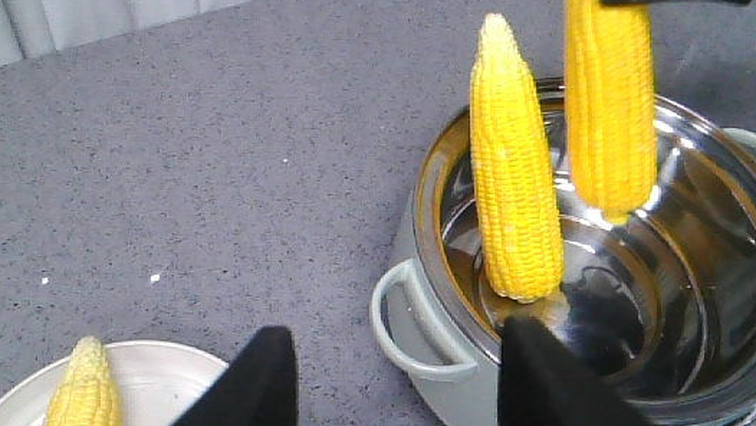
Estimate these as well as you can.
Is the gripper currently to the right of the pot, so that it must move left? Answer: no
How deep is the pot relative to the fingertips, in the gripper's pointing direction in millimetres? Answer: 304
